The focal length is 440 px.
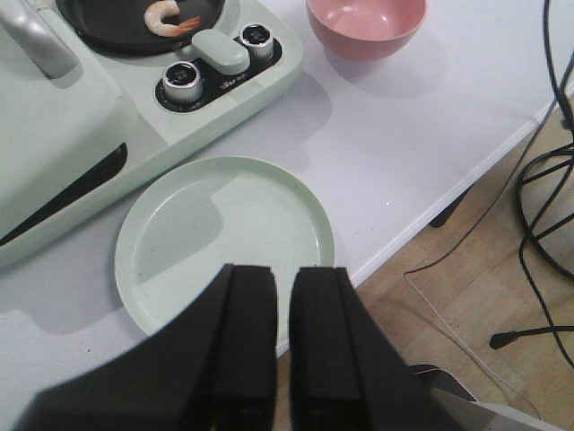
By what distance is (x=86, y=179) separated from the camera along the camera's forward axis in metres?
0.350

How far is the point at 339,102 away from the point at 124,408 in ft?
1.480

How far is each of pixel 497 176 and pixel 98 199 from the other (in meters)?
1.360

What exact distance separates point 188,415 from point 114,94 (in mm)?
284

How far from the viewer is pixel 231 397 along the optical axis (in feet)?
0.234

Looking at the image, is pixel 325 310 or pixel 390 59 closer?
pixel 325 310

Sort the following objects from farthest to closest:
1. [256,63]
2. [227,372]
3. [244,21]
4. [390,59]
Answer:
[390,59]
[244,21]
[256,63]
[227,372]

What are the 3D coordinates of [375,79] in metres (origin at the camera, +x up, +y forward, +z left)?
(0.133, 0.506, -0.101)

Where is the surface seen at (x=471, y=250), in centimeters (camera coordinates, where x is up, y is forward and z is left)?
(-15.9, 129.4, -53.7)

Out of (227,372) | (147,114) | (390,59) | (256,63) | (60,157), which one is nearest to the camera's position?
(227,372)

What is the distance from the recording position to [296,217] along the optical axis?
0.406 m

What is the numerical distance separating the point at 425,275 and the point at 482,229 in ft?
0.805

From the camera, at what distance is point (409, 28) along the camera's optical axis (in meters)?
0.500

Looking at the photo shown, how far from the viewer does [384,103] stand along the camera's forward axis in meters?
0.489

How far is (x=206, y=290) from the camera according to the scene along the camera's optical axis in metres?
0.098

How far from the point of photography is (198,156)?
1.428 ft

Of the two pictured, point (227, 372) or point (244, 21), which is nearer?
point (227, 372)

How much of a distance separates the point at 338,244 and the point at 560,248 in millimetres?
1203

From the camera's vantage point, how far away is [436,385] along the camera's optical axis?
3.113 ft

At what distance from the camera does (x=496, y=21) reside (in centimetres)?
56.8

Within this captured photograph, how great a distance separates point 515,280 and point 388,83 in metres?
0.991

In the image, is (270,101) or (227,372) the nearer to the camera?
(227,372)

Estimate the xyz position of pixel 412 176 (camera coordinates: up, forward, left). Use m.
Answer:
(0.019, 0.445, -0.126)
